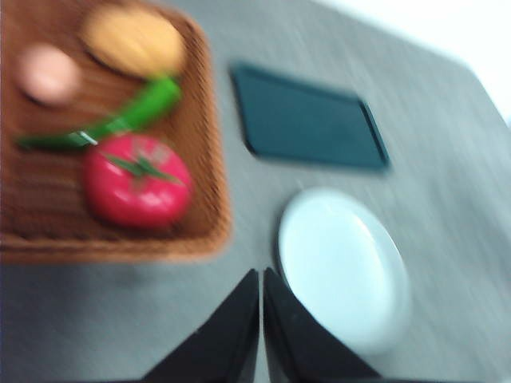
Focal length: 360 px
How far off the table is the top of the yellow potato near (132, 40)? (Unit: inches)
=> Its top is 2.8 inches up.
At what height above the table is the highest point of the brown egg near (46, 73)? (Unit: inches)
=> It reaches 2.0 inches.
